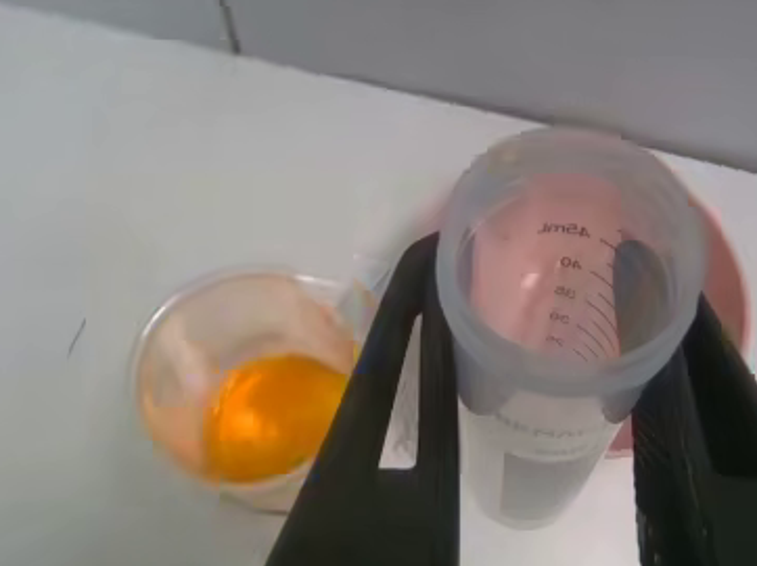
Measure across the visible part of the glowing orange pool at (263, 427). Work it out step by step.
Actual size ≈ 6.5 cm
Endpoints: (240, 482), (295, 353)
Size in the image = √((295 - 240)² + (482 - 353)²) = 140 px
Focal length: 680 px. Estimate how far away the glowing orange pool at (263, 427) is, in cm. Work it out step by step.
Distance from the camera = focal length × actual size / size in the image = 680 × 6.5 / 140 = 31.6 cm
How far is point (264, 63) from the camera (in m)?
0.408
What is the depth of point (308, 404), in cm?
32.9
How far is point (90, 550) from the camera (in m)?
0.294
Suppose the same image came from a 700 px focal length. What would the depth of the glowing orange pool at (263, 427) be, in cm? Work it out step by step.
Distance from the camera = focal length × actual size / size in the image = 700 × 6.5 / 140 = 32.5 cm
